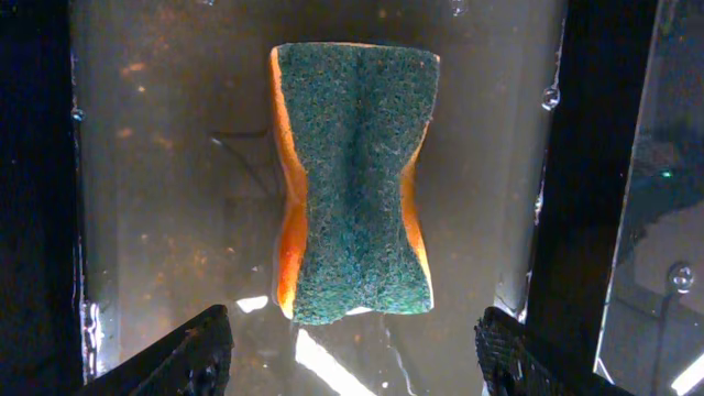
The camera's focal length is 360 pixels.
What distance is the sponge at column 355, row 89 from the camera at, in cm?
10.6
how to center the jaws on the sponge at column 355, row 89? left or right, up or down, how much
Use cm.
right by 0.1, then up by 5.5
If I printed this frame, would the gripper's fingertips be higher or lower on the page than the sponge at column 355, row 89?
lower
